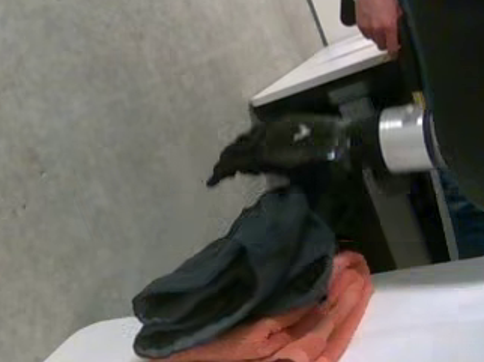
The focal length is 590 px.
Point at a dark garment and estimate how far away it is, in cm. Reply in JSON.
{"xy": [271, 265], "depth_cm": 55.7}
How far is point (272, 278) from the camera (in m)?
0.552
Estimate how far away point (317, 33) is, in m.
2.700
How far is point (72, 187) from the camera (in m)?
1.009
